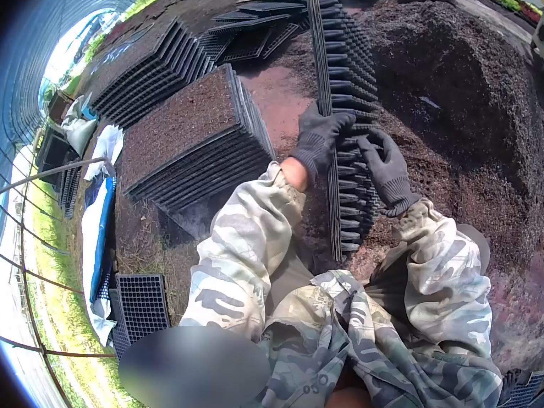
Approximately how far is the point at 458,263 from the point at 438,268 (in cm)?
3.2

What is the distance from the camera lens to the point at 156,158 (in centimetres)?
63.0

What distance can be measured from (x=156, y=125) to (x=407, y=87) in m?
0.95

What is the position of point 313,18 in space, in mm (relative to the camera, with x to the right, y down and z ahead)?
(57, -322, 272)

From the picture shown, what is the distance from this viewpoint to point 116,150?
1.44m

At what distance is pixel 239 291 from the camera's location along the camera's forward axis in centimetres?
24.6

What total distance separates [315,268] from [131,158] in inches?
29.97

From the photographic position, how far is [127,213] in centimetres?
121.0

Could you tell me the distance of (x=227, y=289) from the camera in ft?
0.80

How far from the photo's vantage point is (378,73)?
0.66m

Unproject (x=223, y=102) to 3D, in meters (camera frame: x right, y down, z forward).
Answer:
(-0.148, -0.292, 0.576)

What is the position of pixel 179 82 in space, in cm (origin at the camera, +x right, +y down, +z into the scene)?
(-38.5, -47.4, 72.0)

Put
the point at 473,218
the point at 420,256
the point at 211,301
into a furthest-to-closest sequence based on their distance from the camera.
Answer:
the point at 473,218 → the point at 420,256 → the point at 211,301

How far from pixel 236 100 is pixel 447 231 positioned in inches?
23.33

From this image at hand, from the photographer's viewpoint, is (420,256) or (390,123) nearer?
(420,256)

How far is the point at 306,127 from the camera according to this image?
1.050ft

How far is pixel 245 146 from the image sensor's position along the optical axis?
68.0cm

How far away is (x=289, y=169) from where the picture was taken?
0.31 metres

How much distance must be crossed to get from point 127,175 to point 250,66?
86.0cm

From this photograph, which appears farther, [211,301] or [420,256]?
[420,256]

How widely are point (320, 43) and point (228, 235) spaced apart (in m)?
0.34

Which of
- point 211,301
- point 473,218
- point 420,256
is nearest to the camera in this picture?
point 211,301
